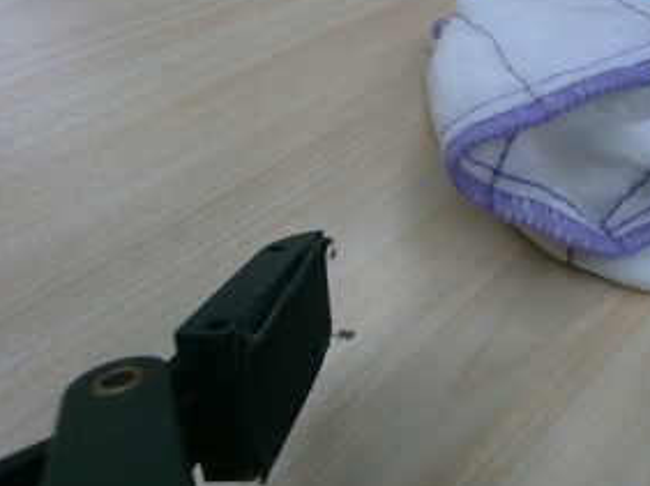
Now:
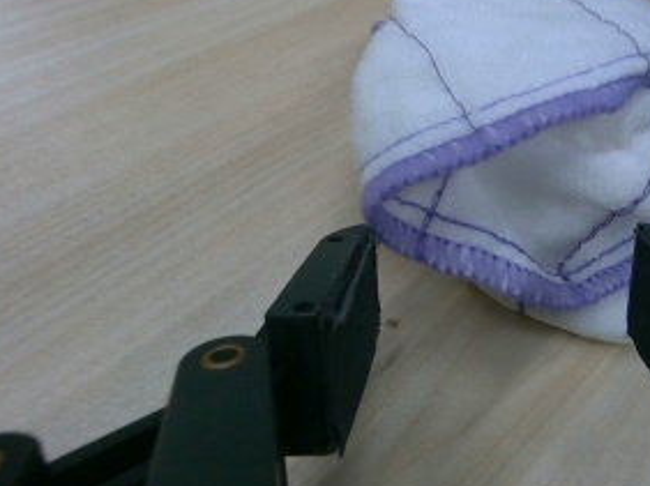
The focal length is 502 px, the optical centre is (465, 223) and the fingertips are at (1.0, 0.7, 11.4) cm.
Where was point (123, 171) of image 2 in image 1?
[230, 147]
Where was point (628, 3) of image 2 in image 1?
out of view
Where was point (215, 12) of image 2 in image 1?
[295, 16]
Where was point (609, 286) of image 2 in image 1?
[646, 239]
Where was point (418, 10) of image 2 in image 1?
[479, 6]
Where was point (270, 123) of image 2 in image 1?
[348, 107]
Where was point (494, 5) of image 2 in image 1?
[544, 1]
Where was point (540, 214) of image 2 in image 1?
[586, 175]
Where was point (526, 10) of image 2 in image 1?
[572, 4]
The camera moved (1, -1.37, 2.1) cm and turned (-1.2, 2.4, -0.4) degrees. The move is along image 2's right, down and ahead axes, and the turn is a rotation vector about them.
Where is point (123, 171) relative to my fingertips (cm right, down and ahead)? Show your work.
Same point in image 1: (230, 147)
Lens distortion: small
Corrected for the turn = (230, 147) rotated by (1.2, -2.4, 0.4) degrees = (204, 133)
Shift in x = 204 - 123 = 81 px
Pixels from centre = 204 - 465 = -261 px
Depth = (focal length × move right - pixels from centre × move ahead) / shift = (502 × 1 - (-261) × 2.1) / 81 = (502 - (-548.1)) / 81 = 1050.1 / 81 = 13.0 cm
Right of the camera ≈ -9.0 cm
Down from the camera ≈ -1.4 cm
Offset = (right, down, depth) - fingertips = (-9.0, -1.4, 13.0) - (1.0, 0.7, 11.4) = (-10.0, -2.1, 1.6) cm
Between the fingers? no
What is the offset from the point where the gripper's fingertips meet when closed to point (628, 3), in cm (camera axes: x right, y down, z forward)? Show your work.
Same point in image 1: out of view, so can't triangulate
Depth ≈ 13.0 cm
Right of the camera = (x - centre x) × depth / focal length = (628 - 465) × 13.0 / 502 = 4.2 cm
Down from the camera = (y - centre y) × depth / focal length = (3 - 223) × 13.0 / 502 = -5.7 cm
Offset = (right, down, depth) - fingertips = (4.2, -5.7, 13.0) - (1.0, 0.7, 11.4) = (3.2, -6.4, 1.6) cm
Between the fingers? no
